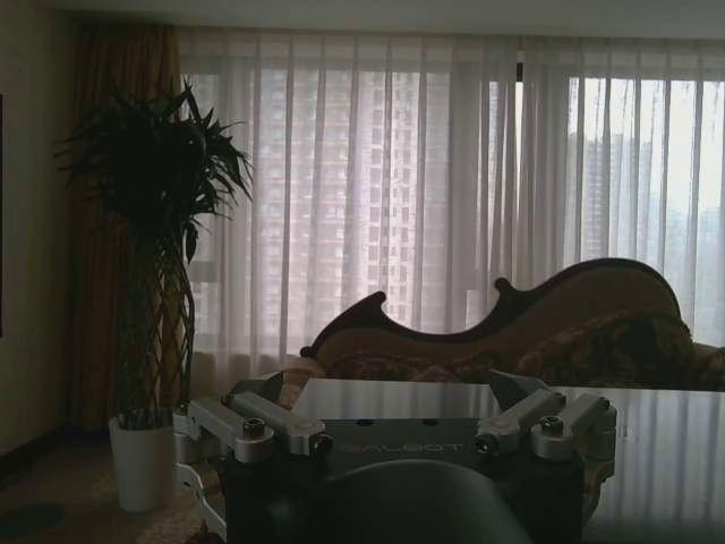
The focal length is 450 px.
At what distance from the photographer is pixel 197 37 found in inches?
99.06

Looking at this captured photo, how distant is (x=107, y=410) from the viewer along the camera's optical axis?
2388mm

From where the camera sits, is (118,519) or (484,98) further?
(484,98)

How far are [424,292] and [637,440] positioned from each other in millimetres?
2040

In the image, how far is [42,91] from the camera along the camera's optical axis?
2183 mm

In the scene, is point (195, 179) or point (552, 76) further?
point (552, 76)

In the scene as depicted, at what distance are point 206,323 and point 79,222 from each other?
0.86m

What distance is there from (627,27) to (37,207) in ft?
10.24

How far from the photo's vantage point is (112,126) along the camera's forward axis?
5.652 feet

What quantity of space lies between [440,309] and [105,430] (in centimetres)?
196.3

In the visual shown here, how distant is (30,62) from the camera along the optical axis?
210.4 cm

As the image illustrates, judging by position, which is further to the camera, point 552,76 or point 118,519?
point 552,76

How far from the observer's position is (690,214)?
2.56 m

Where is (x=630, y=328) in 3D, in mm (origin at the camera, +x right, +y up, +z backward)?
(1031, -195, -1709)

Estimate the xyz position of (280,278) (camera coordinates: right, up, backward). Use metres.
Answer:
(-0.473, -0.004, -2.562)

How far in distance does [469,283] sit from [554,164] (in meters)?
0.85

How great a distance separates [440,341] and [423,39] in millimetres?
1744

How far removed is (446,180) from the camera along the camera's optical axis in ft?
8.39

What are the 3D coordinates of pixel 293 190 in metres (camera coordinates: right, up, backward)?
(-0.395, 0.495, -2.555)

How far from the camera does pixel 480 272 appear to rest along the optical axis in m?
2.57

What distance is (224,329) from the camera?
2586 millimetres
